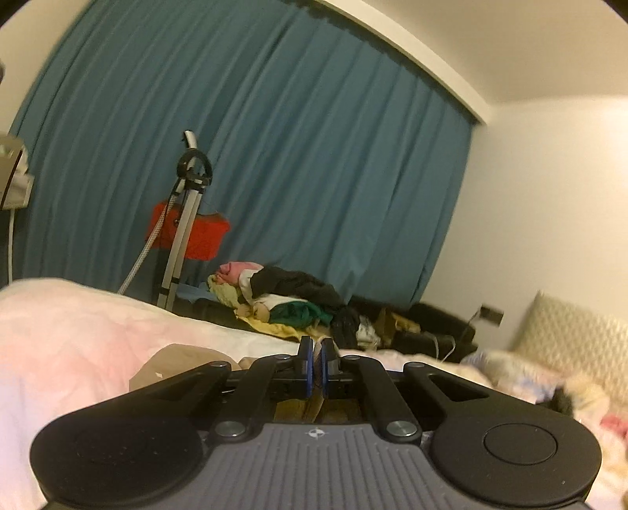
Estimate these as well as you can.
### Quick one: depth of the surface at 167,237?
1.06m

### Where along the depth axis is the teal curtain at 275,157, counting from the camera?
1.57m

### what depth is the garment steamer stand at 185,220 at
0.99m

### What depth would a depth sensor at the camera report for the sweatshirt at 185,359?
0.37m

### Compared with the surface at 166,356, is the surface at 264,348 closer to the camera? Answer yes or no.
no

